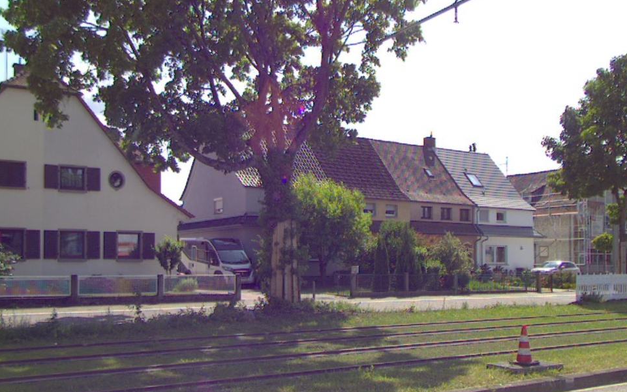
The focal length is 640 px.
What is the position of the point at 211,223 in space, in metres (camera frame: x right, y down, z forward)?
(-6.30, 1.63, 39.29)

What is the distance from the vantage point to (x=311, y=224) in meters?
34.2

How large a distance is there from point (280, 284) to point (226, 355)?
7.99 m

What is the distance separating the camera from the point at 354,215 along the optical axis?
117ft

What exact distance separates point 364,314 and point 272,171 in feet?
15.2

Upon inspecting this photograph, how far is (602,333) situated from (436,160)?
38246 millimetres

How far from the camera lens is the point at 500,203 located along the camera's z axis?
163 ft

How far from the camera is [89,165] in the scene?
28.2 meters

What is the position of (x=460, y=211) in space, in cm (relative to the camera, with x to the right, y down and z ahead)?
(1079, 113, 4863)

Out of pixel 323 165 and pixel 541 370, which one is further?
pixel 323 165

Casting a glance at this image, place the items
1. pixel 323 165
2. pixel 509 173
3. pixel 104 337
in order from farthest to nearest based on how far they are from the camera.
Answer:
pixel 509 173, pixel 323 165, pixel 104 337

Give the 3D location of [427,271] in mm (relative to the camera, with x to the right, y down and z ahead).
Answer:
(5719, 3688, 32778)

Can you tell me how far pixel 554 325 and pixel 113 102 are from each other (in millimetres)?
12134

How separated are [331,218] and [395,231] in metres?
3.58

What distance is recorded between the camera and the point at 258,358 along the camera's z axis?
31.9 feet

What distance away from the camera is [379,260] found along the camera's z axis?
1189 inches

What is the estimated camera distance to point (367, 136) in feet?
160

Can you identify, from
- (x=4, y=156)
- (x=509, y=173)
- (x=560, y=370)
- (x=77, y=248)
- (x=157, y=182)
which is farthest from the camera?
(x=509, y=173)

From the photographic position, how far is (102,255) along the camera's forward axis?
92.8 ft

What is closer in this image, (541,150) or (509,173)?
(541,150)

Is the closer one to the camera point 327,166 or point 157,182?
point 157,182

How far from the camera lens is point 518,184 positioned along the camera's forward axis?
6184 centimetres

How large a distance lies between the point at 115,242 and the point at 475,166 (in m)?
33.2
